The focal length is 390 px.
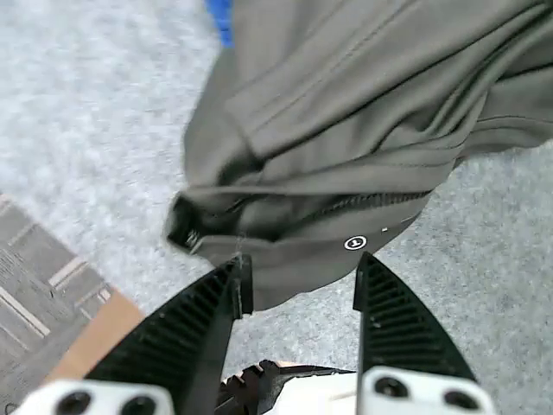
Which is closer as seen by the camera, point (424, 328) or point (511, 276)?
point (424, 328)

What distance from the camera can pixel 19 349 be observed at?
119.4cm

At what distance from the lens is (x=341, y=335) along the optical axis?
0.264 meters

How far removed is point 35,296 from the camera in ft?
3.715

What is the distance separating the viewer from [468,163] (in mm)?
224

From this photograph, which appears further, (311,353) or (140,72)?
(311,353)

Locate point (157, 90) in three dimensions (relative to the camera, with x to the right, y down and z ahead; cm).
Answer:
(-5.9, -6.2, 21.6)

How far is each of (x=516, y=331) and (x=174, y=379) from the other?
0.853ft

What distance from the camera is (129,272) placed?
254mm

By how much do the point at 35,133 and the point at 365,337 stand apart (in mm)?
219

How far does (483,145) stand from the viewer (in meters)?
0.215

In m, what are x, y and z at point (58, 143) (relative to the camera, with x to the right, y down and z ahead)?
(-0.120, -0.034, 0.229)

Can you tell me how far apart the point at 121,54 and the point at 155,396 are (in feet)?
0.621

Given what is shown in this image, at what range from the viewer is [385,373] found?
0.247ft

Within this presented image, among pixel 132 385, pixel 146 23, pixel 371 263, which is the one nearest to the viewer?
pixel 132 385

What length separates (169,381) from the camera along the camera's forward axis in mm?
81

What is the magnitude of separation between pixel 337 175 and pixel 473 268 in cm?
11.7
